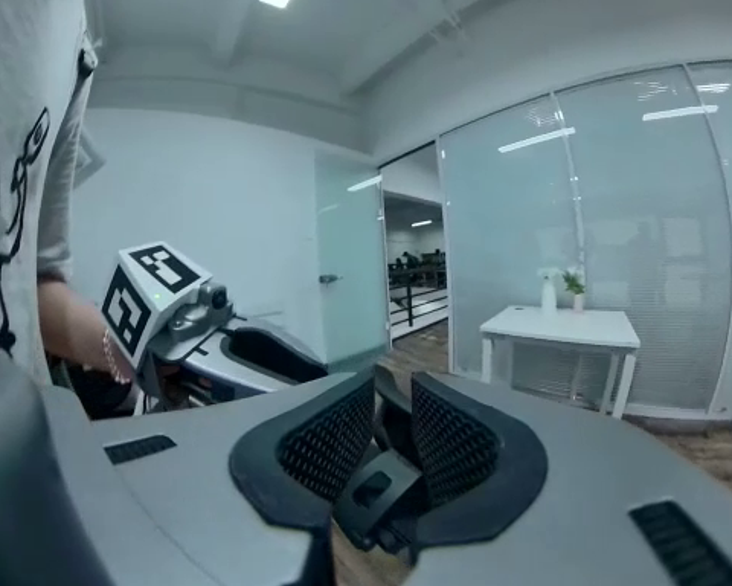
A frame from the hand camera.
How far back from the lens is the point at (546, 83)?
about 914 millimeters
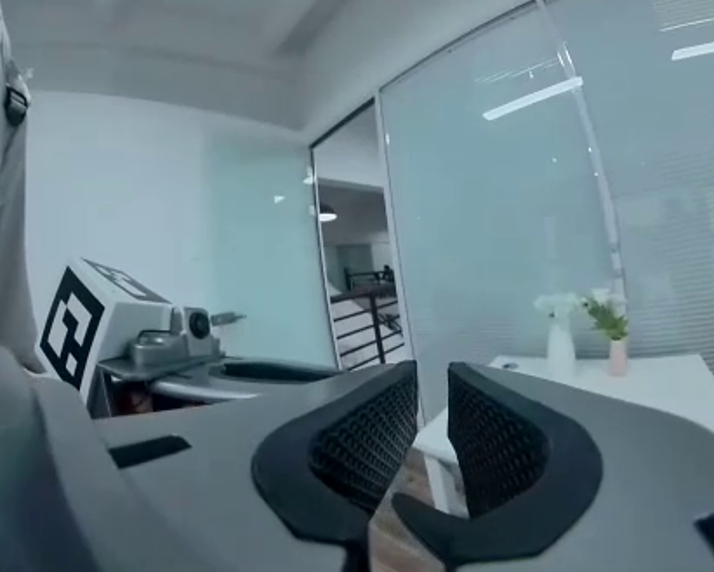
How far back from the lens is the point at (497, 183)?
about 894 millimeters
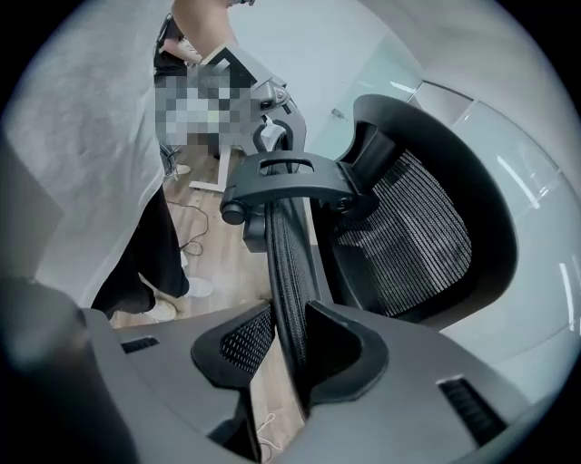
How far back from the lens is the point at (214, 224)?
about 907 millimeters
